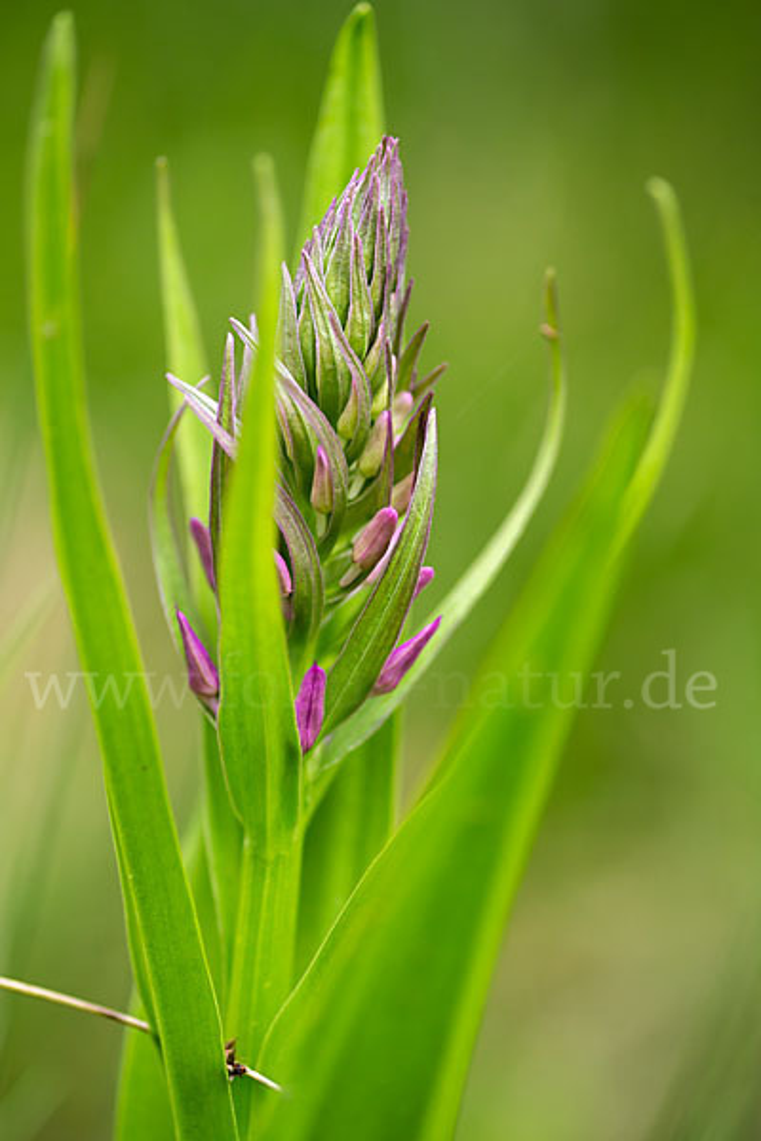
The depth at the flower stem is 5 inches.
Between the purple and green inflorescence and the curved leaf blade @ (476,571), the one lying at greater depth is the curved leaf blade.
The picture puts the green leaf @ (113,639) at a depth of 4 inches.
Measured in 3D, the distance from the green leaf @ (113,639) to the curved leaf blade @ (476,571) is 2 inches.
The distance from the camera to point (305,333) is 5 inches.
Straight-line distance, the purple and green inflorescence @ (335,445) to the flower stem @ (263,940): 2 inches.
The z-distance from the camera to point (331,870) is 6 inches.
